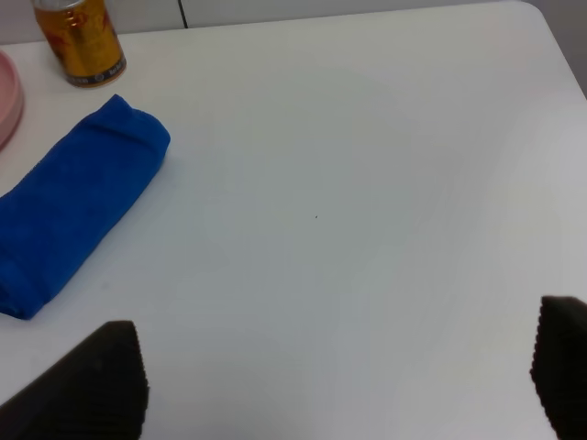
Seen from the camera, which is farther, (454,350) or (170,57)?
(170,57)

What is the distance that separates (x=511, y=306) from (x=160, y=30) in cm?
48.1

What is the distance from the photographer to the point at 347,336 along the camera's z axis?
0.39 metres

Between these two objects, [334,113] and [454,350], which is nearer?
[454,350]

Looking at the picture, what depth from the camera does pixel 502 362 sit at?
36.9cm

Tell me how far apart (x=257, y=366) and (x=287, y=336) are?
0.03m

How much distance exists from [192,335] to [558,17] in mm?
538

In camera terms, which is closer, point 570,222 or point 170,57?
point 570,222

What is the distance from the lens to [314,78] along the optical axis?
56.7 centimetres

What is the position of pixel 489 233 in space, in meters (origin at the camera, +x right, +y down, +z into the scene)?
(0.154, 0.007, 0.433)

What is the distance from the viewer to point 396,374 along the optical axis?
0.37m

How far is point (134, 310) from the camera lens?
415 mm

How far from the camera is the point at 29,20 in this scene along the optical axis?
0.62 metres

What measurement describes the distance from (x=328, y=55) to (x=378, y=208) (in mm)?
214

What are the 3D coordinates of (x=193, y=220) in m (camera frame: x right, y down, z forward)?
(-0.082, -0.003, 0.463)

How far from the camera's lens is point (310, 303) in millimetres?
406

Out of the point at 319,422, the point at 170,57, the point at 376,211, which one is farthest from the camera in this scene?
the point at 170,57

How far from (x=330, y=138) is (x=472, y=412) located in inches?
10.44

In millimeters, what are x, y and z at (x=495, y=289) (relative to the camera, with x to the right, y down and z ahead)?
(147, 47, 402)

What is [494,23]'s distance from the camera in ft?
1.98

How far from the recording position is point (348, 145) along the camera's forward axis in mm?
504

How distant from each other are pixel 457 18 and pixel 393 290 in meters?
0.36

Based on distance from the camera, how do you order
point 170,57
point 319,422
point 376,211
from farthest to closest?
point 170,57, point 376,211, point 319,422
